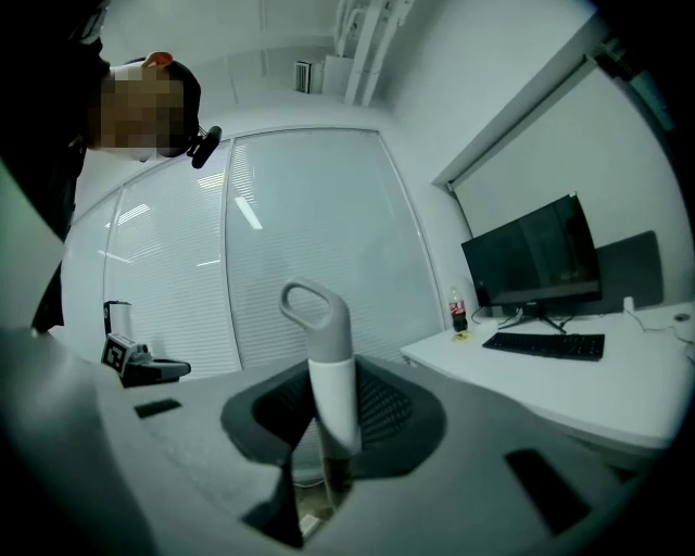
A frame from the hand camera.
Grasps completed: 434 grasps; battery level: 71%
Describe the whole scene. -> This is an indoor office-like room with a white desk on the right and large glass panels with blinds at the back. A grey and white object with a loop at its top stands upright in the middle, close to the camera. A person with a blurred face leans in at the upper left.
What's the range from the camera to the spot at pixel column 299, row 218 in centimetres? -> 84.9
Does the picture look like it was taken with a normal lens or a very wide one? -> It looks like a very wide fisheye lens, with curved lines and dark corners.
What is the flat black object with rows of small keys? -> A computer keyboard
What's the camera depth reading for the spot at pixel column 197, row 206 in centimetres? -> 74.7
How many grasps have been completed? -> 434 grasps have been completed.
